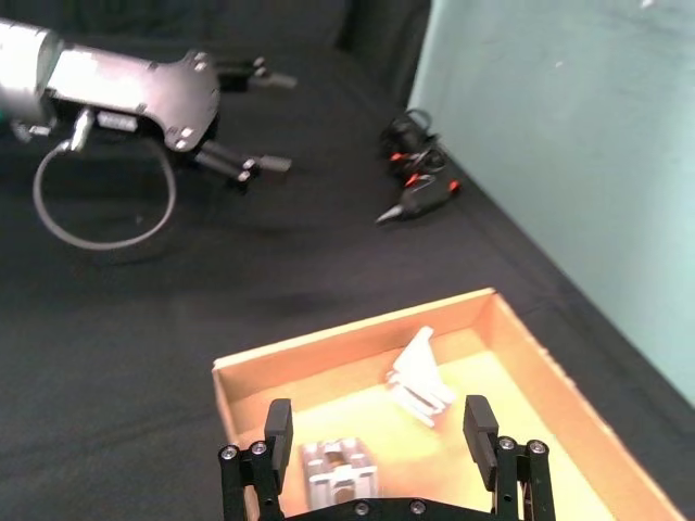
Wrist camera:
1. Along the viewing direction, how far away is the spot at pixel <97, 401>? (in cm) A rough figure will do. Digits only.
24
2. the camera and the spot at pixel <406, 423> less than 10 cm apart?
Nope
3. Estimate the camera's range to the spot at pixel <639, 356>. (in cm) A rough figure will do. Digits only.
35
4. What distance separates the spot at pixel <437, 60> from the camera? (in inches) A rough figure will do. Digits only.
37
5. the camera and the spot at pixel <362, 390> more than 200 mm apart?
Yep
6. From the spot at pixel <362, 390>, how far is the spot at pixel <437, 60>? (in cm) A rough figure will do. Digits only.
87
